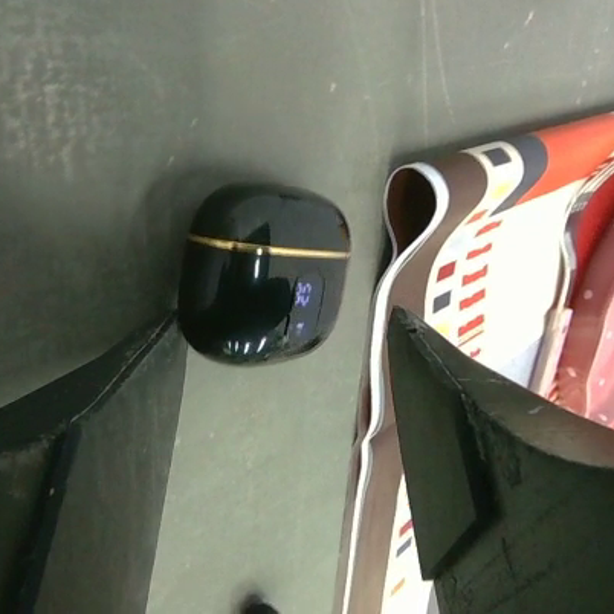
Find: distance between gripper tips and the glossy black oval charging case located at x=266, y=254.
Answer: Close to 23 mm.
